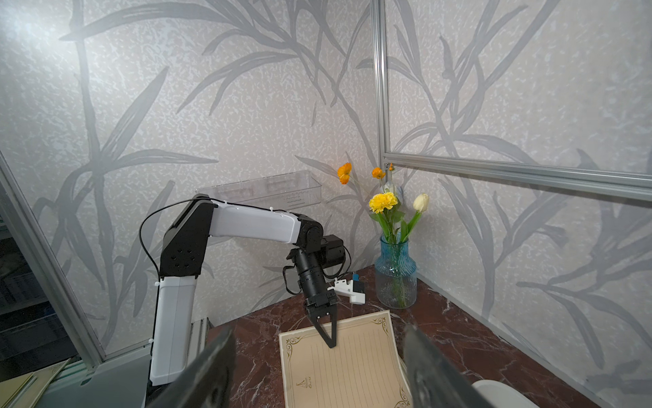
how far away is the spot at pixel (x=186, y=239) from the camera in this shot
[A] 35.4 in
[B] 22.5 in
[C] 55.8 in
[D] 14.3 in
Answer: [D]
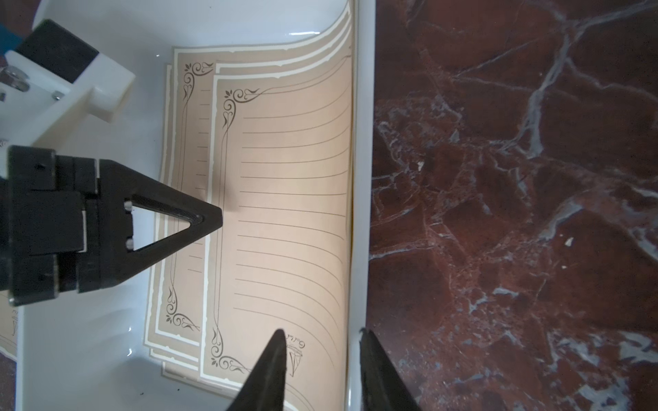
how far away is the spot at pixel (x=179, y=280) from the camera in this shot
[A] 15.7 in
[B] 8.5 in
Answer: [B]
